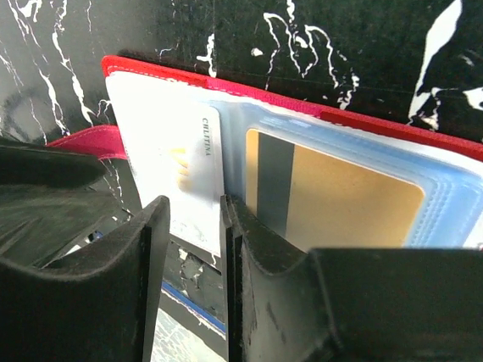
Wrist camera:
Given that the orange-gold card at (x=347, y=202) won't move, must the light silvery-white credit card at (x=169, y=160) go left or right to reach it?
right
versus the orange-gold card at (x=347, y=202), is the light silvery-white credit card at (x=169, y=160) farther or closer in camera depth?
farther
